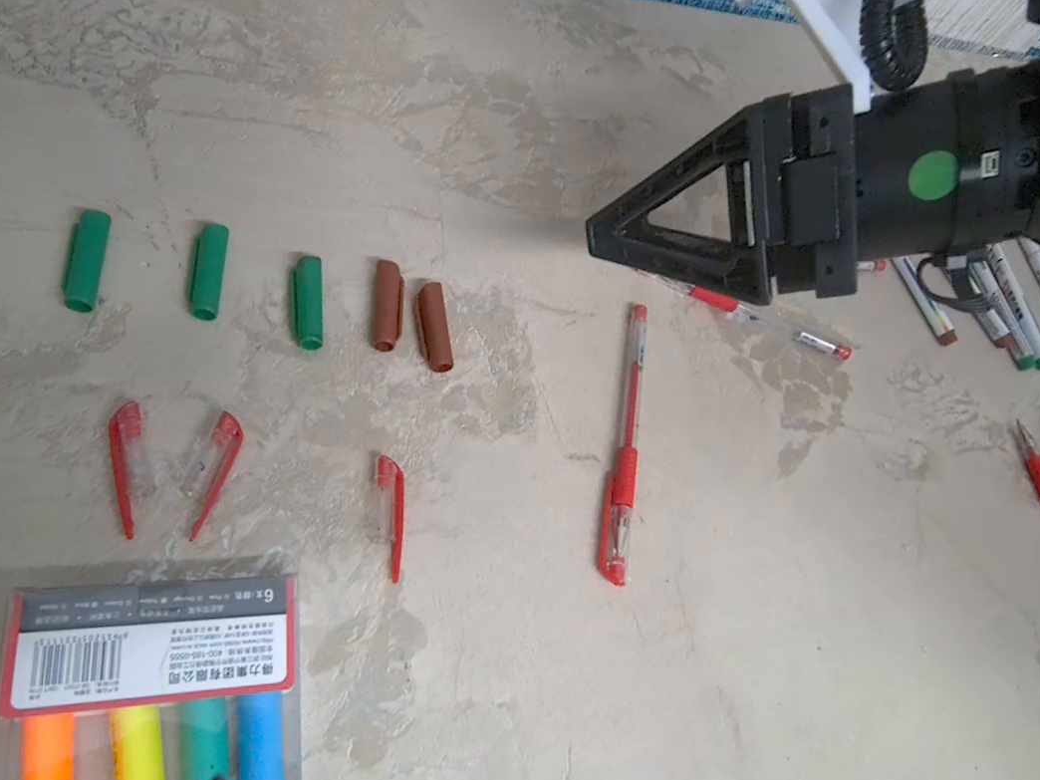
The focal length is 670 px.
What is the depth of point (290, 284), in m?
0.32
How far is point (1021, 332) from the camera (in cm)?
47.9
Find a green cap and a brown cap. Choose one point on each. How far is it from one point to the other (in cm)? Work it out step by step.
Green cap: pixel (213, 241), depth ≈ 30.2 cm
Brown cap: pixel (432, 325), depth ≈ 32.3 cm
Difference in the image plane ≈ 10.1 cm
Depth difference = 32.3 − 30.2 = 2.1 cm
Total distance = √(difference in the image plane² + depth difference²) = √(10.1² + 2.1²) = 10.3 cm
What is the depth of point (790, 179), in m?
0.24
